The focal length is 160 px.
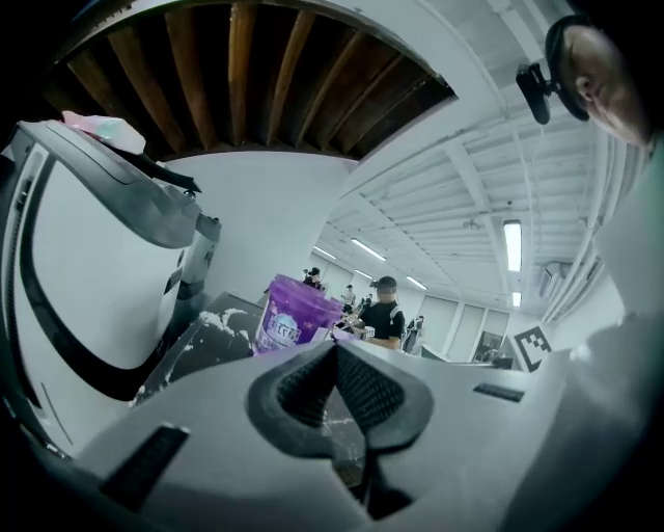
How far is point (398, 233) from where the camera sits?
9.936 feet

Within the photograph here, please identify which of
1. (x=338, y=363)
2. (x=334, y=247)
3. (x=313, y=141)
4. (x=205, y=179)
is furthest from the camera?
(x=334, y=247)

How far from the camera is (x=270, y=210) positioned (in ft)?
4.479

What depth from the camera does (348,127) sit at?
118.6cm

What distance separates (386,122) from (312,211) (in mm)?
1138

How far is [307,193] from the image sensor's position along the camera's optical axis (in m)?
1.510

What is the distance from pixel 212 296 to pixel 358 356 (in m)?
1.602

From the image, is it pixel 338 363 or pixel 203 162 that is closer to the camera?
pixel 338 363

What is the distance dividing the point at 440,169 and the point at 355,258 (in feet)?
12.157

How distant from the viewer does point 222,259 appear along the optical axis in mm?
1221

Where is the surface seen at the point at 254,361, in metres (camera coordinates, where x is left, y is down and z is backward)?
(0.044, 0.055, -0.075)

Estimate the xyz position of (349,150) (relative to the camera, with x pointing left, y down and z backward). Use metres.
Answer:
(-0.181, -1.228, -1.462)

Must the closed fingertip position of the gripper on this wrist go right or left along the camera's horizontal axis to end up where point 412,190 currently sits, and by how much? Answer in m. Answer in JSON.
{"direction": "right", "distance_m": 1.088}

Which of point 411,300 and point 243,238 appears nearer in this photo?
point 243,238

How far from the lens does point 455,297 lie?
4.482 meters

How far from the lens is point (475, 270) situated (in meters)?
2.853

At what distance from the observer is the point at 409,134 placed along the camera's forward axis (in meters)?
0.988

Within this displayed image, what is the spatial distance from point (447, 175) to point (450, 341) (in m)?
5.129

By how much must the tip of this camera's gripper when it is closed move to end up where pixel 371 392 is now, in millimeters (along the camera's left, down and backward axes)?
(-13, 14, 42)

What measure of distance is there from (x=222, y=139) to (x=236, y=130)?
0.250m

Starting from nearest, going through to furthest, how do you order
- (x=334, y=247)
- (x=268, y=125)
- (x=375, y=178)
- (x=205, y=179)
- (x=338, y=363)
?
(x=338, y=363) → (x=268, y=125) → (x=205, y=179) → (x=375, y=178) → (x=334, y=247)

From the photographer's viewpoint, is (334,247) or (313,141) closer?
(313,141)

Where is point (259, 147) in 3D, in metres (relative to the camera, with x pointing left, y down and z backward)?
(0.672, -1.089, -1.177)

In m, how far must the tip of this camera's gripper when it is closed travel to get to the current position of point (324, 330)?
0.195

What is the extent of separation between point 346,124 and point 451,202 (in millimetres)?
1636

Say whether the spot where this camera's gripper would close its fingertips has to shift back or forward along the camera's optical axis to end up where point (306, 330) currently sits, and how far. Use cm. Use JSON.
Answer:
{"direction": "forward", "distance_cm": 15.4}

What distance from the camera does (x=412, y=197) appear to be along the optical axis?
2.027m
